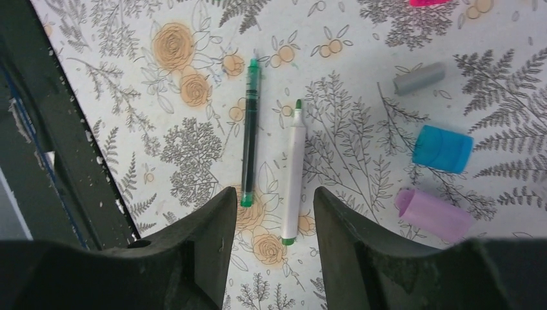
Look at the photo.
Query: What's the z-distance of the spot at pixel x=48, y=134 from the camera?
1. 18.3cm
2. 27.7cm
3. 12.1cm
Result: 2.
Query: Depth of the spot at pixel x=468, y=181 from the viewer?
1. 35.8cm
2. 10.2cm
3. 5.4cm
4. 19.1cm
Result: 4.
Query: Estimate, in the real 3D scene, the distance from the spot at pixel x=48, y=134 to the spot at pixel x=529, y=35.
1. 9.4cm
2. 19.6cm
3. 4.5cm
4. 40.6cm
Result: 4.
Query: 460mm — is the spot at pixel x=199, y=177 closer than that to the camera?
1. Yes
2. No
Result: 1.
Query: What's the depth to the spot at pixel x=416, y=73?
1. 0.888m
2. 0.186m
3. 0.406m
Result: 2.
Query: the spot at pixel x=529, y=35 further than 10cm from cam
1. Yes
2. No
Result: 1.
